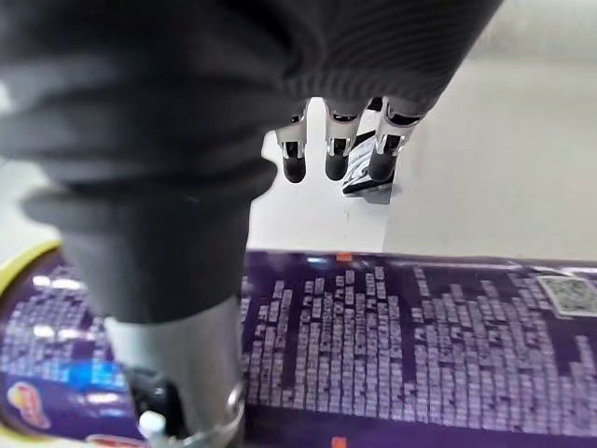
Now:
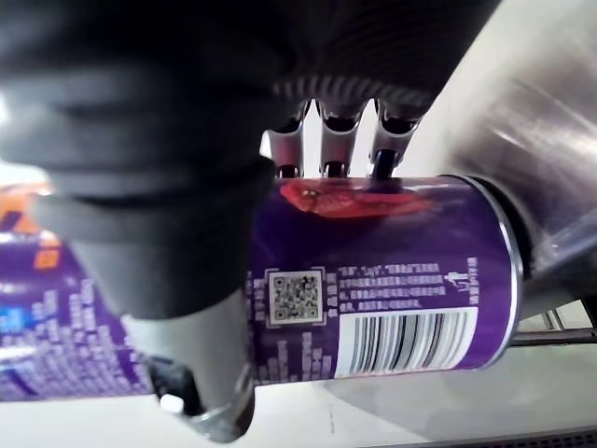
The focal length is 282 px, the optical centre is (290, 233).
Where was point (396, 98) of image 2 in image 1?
on the gripper
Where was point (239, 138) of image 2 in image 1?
on the gripper
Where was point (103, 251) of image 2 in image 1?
on the gripper
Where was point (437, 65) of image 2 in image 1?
on the gripper
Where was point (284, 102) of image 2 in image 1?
on the gripper
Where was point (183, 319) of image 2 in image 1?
on the gripper
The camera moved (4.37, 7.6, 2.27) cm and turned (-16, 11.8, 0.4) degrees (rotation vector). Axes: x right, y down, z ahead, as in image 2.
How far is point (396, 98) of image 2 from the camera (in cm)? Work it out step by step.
Match in image 1: it moves with the camera, so can't triangulate
Estimated depth ≈ 7.3 cm
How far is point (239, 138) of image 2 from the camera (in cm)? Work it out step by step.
Match in image 1: it moves with the camera, so can't triangulate
Estimated depth ≈ 5.0 cm
